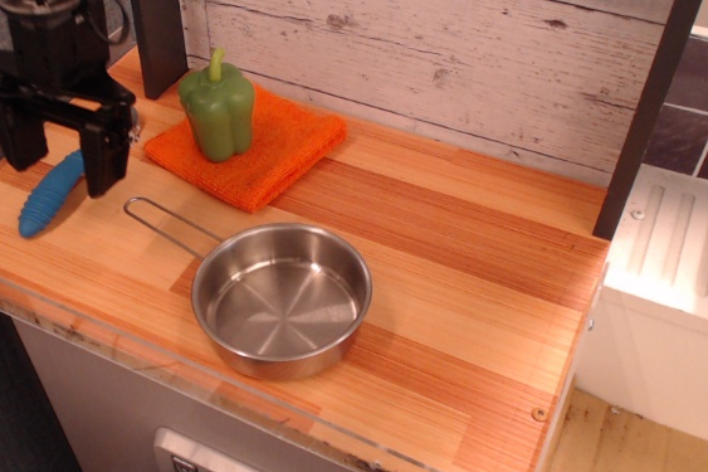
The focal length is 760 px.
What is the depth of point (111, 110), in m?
0.408
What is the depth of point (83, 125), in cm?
40.8
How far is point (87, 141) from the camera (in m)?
0.410
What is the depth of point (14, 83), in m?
0.434
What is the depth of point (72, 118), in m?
0.419
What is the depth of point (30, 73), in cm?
40.4
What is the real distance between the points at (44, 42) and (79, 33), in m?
0.023
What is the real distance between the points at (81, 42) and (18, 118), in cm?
6.7
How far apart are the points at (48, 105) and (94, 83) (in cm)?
3.5
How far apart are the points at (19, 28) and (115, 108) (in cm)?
6.1
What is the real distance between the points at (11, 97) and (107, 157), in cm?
6.9
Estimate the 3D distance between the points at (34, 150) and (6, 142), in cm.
2.3
